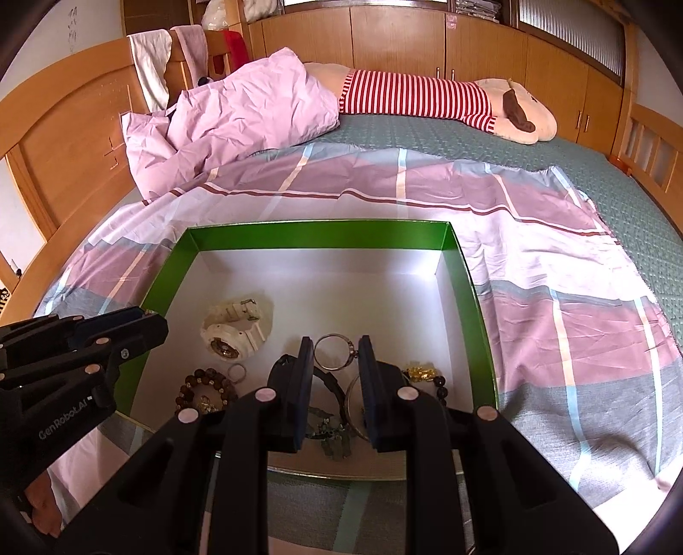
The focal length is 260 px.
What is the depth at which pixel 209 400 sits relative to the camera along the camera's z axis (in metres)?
0.20

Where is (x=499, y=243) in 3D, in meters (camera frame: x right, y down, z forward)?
(0.216, -0.047, 0.300)

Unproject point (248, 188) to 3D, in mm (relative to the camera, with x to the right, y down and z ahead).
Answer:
(-164, -168, 450)

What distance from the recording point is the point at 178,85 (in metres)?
0.55

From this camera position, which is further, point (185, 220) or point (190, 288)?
point (185, 220)

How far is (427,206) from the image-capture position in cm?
37.1

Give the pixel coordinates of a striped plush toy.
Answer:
[427, 96]

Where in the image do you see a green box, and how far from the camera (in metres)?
(316,237), 0.254 metres

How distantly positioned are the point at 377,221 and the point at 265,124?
451 mm

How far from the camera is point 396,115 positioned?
0.77 m

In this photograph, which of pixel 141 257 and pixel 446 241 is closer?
pixel 446 241

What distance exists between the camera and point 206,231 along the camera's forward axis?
256 mm

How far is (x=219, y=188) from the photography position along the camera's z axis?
45.2 centimetres

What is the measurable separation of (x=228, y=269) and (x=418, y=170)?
371 mm

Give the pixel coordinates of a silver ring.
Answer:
(335, 350)

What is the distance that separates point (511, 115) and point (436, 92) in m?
0.27

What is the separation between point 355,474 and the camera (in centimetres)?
15.6

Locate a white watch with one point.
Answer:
[237, 326]

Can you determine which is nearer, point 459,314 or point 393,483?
point 393,483

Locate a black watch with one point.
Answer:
(280,369)

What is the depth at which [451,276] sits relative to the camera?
0.22m

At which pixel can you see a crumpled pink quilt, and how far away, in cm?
[239,115], 49.2 cm

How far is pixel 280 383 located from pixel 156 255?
1.137 feet
